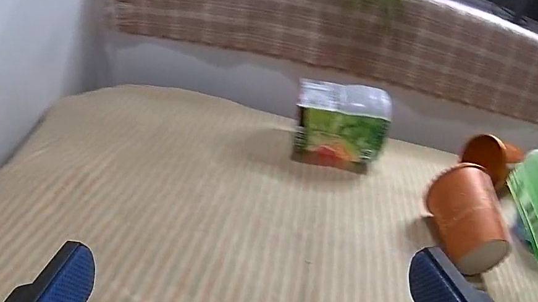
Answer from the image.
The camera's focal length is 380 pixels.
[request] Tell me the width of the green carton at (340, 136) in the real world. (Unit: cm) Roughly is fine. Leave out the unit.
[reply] 10
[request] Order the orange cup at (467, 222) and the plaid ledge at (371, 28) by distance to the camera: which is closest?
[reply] orange cup
